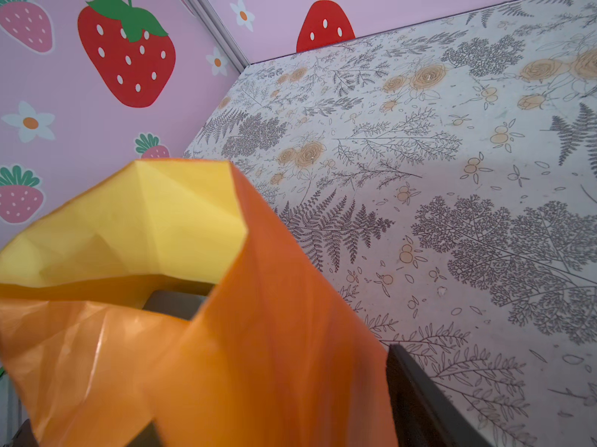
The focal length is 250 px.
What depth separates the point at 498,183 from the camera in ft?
0.668

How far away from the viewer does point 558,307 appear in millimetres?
152

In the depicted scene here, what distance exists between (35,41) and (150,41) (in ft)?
0.613

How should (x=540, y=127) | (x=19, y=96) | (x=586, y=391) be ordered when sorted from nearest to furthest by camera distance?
(x=586, y=391), (x=540, y=127), (x=19, y=96)

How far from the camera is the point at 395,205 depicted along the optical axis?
0.245 meters

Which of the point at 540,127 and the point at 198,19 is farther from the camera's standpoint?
the point at 198,19

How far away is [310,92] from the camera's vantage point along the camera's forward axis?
16.85 inches

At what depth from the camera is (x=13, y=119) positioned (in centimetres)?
45.2

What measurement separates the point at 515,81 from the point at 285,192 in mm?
271

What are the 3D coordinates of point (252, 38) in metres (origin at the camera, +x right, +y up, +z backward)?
(-0.113, 0.424, -0.614)

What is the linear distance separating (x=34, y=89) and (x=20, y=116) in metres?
0.050

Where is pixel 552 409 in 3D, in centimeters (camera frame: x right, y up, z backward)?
(14.2, -9.7, -13.5)

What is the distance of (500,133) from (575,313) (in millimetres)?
150

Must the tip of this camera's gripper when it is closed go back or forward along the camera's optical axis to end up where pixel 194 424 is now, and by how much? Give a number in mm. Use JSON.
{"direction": "back", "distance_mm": 42}

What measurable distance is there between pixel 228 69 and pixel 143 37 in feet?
0.667

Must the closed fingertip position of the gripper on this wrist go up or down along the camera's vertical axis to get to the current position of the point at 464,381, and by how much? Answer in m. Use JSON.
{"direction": "down", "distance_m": 0.047}

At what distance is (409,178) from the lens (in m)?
0.250

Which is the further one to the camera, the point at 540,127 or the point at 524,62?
the point at 524,62

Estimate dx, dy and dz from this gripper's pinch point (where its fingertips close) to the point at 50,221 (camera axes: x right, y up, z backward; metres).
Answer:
(-0.109, 0.050, -0.014)

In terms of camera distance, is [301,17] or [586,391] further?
[301,17]

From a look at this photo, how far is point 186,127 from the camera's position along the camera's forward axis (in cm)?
64.8

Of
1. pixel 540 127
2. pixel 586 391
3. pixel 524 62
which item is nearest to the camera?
pixel 586 391

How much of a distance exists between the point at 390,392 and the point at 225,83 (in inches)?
30.23

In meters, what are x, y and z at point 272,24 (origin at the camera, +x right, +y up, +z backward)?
(-0.057, 0.411, -0.549)

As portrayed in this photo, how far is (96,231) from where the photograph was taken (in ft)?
0.371

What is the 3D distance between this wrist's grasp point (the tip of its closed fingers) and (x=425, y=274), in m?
0.145

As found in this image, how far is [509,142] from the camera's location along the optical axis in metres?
0.214
